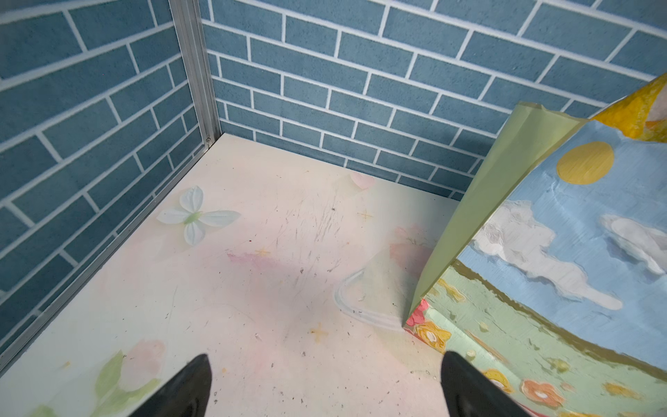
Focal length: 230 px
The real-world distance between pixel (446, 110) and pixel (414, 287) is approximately 29 centimetres.
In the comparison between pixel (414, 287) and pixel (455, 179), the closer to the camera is pixel (414, 287).
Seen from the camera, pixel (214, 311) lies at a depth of 29 centimetres.
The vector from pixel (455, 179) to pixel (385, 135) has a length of 18 centimetres.
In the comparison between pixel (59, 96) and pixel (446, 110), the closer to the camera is pixel (59, 96).
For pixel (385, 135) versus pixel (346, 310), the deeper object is pixel (385, 135).
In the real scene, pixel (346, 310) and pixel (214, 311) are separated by 17 centimetres, point to point.
